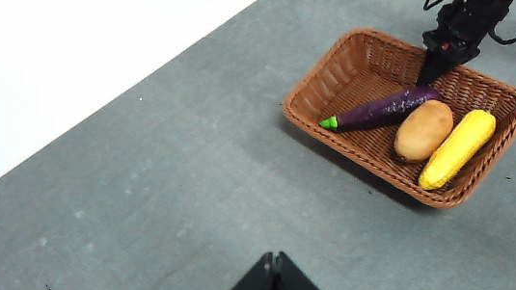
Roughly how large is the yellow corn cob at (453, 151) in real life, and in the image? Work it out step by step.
True span: about 13.6 cm
Edge pixels: (421, 186), (489, 113)
Apparent span = sqrt((489 - 421)^2 + (186 - 113)^2) = 100 px
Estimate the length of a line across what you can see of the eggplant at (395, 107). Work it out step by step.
True span: about 16.1 cm
Edge pixels: (329, 130), (439, 93)
Apparent span = sqrt((439 - 329)^2 + (130 - 93)^2) = 116 px
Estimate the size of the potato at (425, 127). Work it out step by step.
True span: about 9.6 cm
Edge pixels: (401, 157), (446, 104)
Apparent span = sqrt((446 - 401)^2 + (157 - 104)^2) = 70 px
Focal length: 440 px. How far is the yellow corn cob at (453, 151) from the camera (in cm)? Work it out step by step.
Distance from the camera = focal length * true span / apparent span = 440 * 13.6 / 100 = 59.8 cm
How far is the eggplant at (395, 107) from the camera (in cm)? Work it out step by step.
Distance from the camera = focal length * true span / apparent span = 440 * 16.1 / 116 = 61.1 cm
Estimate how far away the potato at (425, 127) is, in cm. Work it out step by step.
Distance from the camera = focal length * true span / apparent span = 440 * 9.6 / 70 = 60.3 cm
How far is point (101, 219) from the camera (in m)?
0.687
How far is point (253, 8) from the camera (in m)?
0.960
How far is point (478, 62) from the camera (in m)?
0.725
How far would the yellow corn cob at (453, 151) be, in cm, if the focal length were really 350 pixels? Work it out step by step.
Distance from the camera = focal length * true span / apparent span = 350 * 13.6 / 100 = 47.6 cm
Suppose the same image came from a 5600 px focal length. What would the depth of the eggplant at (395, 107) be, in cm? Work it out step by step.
Distance from the camera = focal length * true span / apparent span = 5600 * 16.1 / 116 = 777.2 cm
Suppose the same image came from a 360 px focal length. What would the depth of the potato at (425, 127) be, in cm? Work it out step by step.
Distance from the camera = focal length * true span / apparent span = 360 * 9.6 / 70 = 49.4 cm
